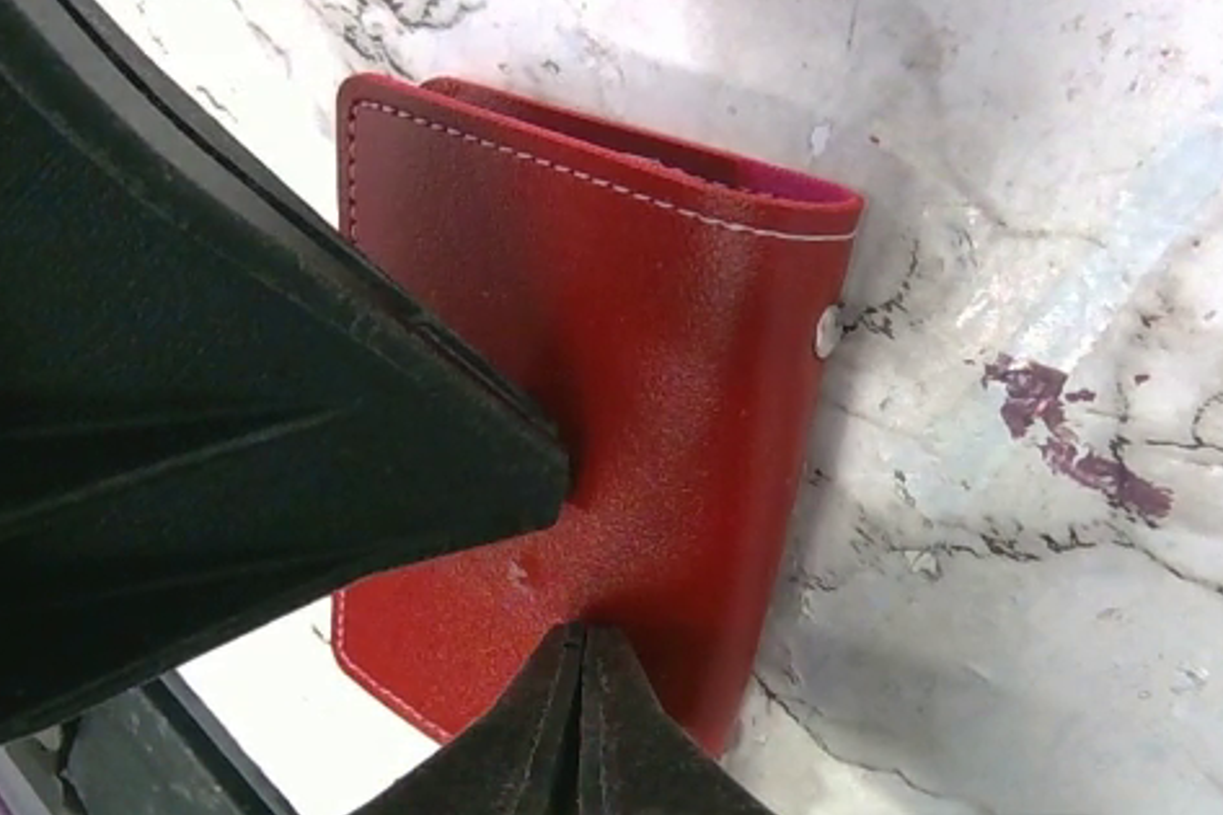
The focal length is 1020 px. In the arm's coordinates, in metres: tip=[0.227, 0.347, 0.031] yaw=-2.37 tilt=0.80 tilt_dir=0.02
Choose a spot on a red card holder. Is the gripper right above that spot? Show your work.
Red card holder: at (647, 278)
Spot straight below the gripper: (664, 603)
Error right in the image ≈ 0.014 m
Error up in the image ≈ 0.055 m
Image right, in the arm's axes = (cos(yaw), sin(yaw)) = (cos(-2.37), sin(-2.37)) = (-0.717, -0.697)
Image up, in the arm's axes = (-sin(yaw), cos(yaw)) = (0.697, -0.717)
Move = error right × image right + error up × image up = 0.014 × (-0.717, -0.697) + 0.055 × (0.697, -0.717) = (0.028, -0.049) m
Goal = tip + move = (0.227, 0.347) + (0.028, -0.049) = (0.255, 0.298) m
Length of the move = √(0.028² + (-0.049)²) = 0.056 m
Lined up (within 0.02 m)? 0.056 ≥ 0.02, so no
